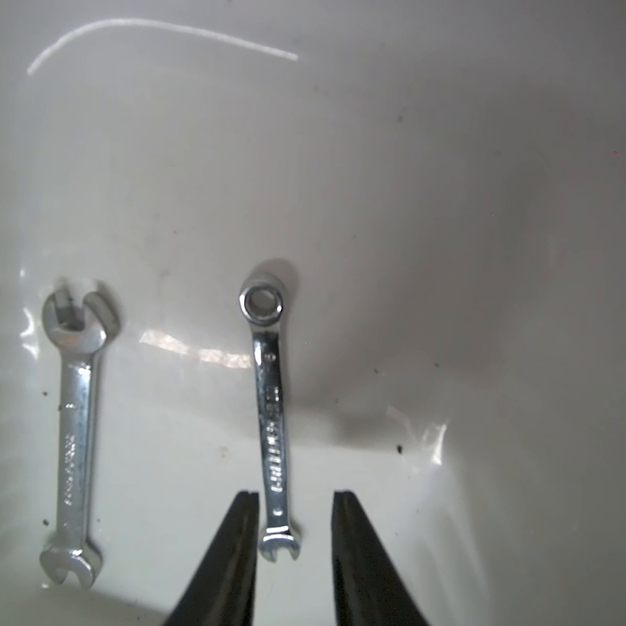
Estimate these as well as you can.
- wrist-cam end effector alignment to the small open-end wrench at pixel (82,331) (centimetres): 6.2 left, 3.6 up
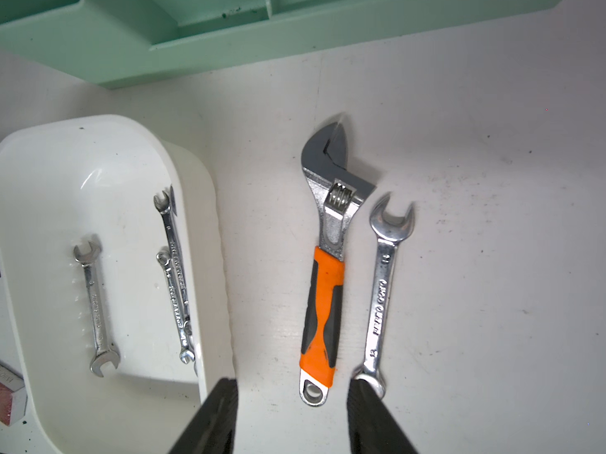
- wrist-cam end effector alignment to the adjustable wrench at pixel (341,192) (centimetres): 3.7 right, 2.7 up
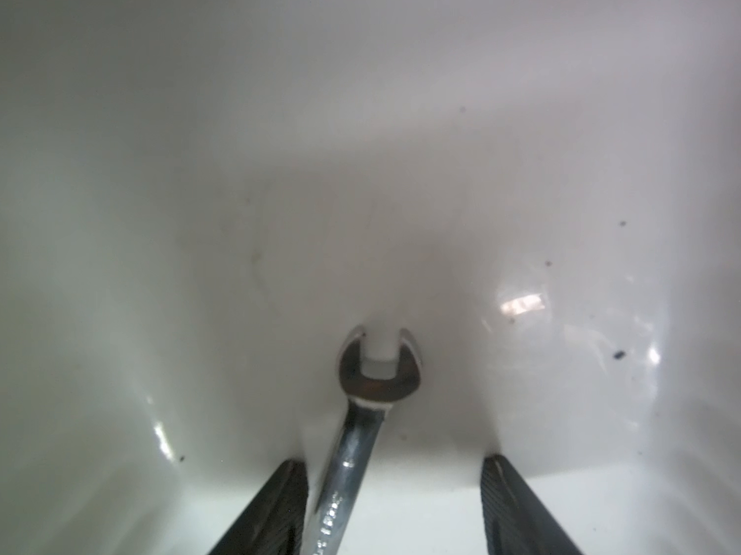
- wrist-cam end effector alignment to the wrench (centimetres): 0.5 left, 3.1 up
